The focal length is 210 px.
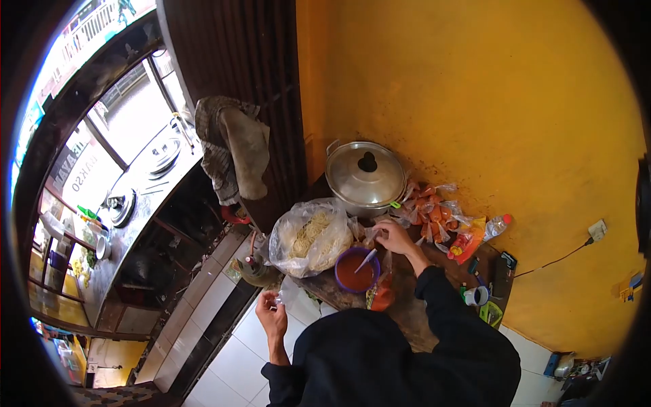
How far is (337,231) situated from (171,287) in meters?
1.824

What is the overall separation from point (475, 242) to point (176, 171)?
61.44 inches

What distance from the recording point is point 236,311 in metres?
1.177

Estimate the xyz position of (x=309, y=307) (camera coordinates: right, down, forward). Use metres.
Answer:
(-0.149, 0.646, 1.213)

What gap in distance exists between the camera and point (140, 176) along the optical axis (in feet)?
3.121

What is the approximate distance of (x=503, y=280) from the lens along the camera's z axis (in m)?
0.585

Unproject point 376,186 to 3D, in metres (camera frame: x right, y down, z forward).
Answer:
(0.131, -0.056, 0.618)

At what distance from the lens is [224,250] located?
1567mm

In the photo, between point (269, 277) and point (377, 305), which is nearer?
point (377, 305)

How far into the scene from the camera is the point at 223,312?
1.172m

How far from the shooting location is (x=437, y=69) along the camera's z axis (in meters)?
0.376

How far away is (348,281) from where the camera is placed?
595mm

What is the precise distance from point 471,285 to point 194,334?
177.2 centimetres

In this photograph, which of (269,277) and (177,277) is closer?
(269,277)

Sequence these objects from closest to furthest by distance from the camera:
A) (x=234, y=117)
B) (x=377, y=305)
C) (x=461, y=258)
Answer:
(x=234, y=117), (x=377, y=305), (x=461, y=258)

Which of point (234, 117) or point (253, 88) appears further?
point (253, 88)

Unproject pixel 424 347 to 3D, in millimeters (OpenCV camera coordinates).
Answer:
(294, 458, 512)

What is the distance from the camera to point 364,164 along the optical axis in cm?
61.1

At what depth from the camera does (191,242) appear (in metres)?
1.447

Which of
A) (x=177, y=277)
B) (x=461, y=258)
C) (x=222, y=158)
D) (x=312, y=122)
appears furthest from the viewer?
(x=177, y=277)

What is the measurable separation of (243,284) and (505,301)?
4.967 feet

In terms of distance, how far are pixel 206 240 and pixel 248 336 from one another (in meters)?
0.853

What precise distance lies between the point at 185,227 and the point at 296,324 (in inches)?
44.99
